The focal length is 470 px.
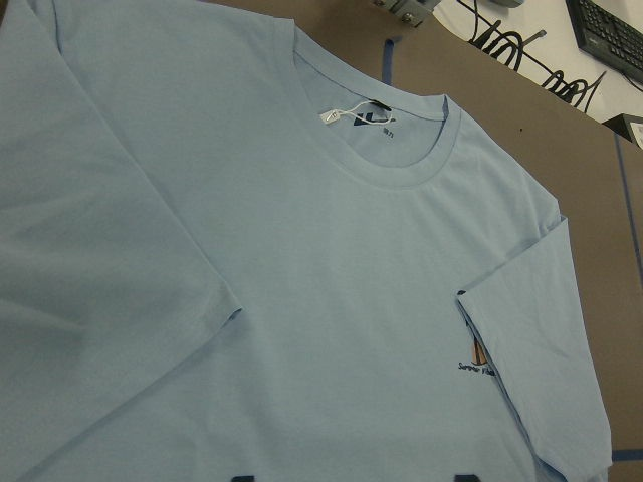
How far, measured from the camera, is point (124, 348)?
0.232 metres

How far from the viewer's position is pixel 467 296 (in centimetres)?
37.7

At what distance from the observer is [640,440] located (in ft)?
1.530

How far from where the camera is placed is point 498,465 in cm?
34.9

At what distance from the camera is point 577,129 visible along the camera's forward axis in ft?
1.885

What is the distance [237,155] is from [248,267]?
74 mm

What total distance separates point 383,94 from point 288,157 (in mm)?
121

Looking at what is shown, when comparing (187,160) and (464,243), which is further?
(464,243)

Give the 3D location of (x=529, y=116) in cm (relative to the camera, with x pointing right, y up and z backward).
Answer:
(23.1, 14.1, -51.9)

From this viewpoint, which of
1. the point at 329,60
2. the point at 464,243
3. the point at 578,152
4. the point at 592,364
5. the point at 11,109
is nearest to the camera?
the point at 11,109

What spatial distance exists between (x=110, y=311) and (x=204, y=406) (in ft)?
0.225

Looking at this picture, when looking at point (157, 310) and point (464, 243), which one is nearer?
point (157, 310)

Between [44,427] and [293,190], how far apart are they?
191 millimetres

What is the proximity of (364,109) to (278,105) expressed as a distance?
0.262ft

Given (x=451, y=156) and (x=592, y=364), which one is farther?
(x=592, y=364)

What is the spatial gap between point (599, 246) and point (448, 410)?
1.027ft

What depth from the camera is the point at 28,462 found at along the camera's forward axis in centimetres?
19.9

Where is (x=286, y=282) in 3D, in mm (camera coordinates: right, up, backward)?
(-22, -24, -292)

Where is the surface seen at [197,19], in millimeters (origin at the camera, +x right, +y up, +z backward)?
(-83, 149, -310)

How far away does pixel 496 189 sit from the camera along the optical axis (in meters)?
0.444

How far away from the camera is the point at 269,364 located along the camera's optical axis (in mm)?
271

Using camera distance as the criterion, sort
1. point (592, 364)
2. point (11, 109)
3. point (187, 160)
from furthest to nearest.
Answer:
point (592, 364)
point (187, 160)
point (11, 109)

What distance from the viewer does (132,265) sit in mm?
245
